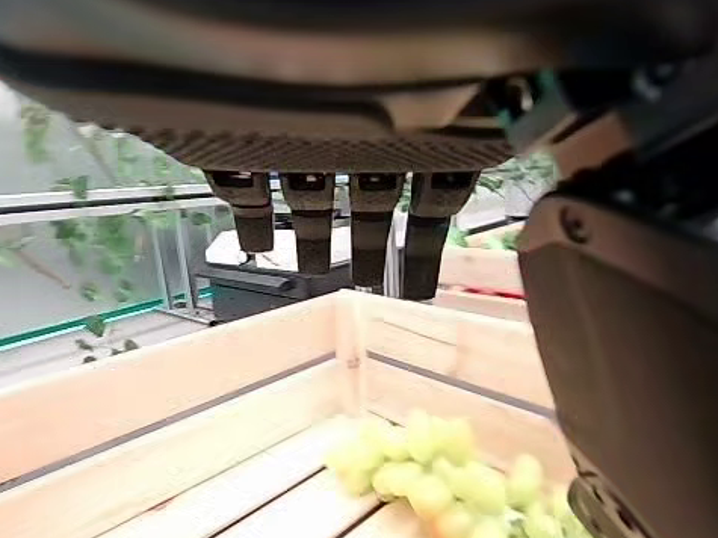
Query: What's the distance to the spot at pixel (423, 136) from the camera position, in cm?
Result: 7.1 cm
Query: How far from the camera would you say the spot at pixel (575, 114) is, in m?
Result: 0.065 m
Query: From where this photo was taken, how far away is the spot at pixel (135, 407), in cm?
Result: 34.0 cm
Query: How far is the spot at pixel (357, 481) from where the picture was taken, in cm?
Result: 32.8 cm
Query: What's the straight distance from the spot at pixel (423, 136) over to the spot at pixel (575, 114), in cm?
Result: 2.0 cm
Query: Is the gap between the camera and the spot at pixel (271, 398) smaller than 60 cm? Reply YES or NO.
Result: YES
